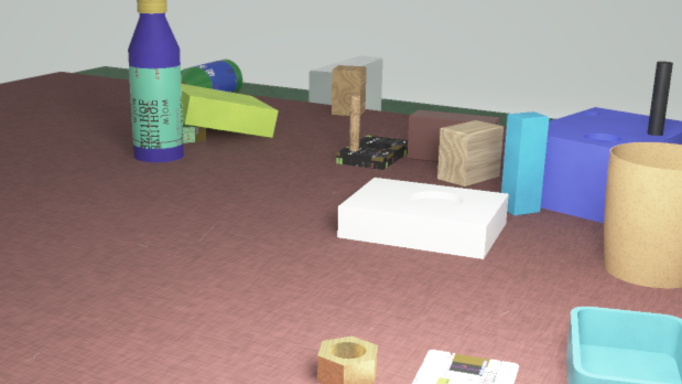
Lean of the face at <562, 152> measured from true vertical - 0 deg
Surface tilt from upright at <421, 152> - 0 deg
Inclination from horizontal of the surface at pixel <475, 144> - 90 deg
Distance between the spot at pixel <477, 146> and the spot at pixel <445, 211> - 18 cm
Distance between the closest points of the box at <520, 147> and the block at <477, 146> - 7 cm
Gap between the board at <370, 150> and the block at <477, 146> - 6 cm
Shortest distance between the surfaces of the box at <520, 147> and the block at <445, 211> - 2 cm
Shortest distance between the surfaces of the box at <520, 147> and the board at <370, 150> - 16 cm
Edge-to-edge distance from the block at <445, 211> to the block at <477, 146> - 9 cm
